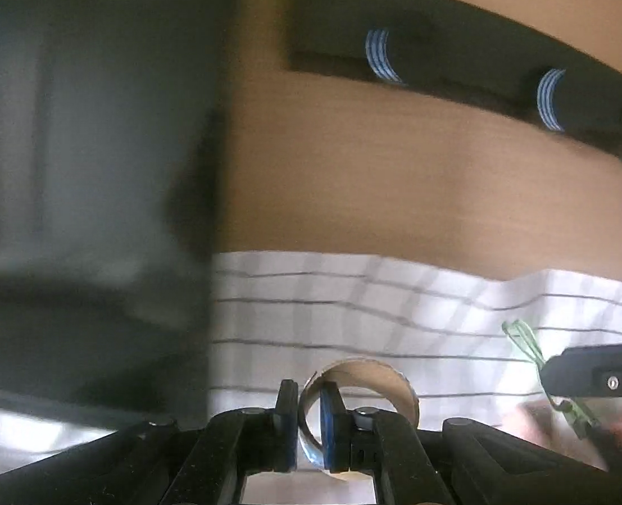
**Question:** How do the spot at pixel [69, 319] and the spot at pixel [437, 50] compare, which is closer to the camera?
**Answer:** the spot at pixel [69, 319]

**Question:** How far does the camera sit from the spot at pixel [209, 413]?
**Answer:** approximately 22.6 centimetres

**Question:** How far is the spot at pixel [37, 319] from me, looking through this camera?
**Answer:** approximately 19.7 centimetres

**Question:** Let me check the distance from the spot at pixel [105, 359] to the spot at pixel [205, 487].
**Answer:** approximately 17.6 centimetres

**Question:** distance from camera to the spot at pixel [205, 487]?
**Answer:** approximately 6.2 centimetres

